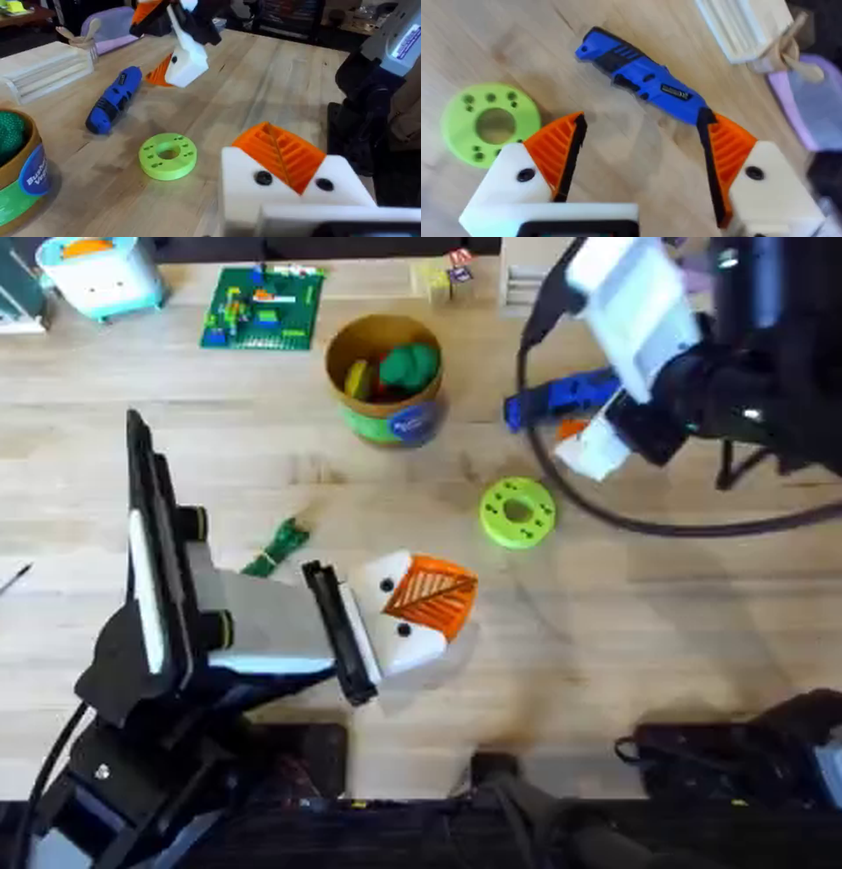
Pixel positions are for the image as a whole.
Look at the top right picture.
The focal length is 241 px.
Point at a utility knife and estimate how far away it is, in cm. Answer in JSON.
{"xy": [641, 75], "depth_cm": 30.0}
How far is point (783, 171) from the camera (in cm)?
11.5
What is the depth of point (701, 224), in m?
0.380
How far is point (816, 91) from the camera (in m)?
0.403
